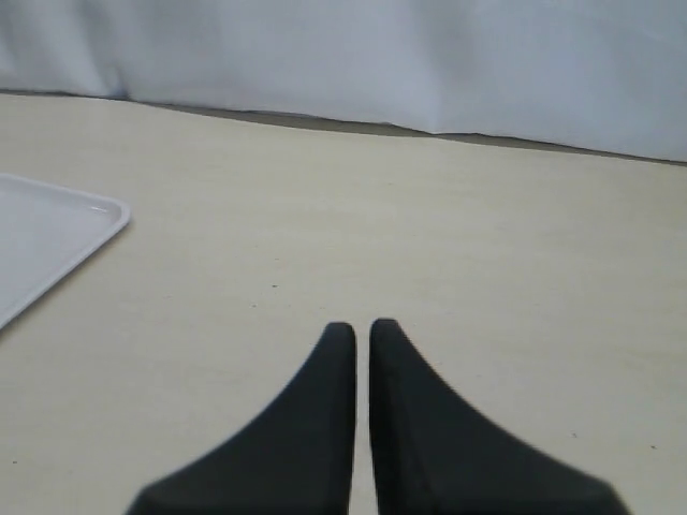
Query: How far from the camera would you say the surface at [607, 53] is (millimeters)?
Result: 617 mm
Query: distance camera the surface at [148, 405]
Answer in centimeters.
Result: 31.9 cm
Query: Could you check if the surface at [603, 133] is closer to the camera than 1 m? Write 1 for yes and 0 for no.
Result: 1
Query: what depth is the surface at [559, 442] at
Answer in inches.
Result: 12.6 in
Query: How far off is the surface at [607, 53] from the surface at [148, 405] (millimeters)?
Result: 604 mm
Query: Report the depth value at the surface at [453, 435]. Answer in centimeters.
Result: 7.0 cm
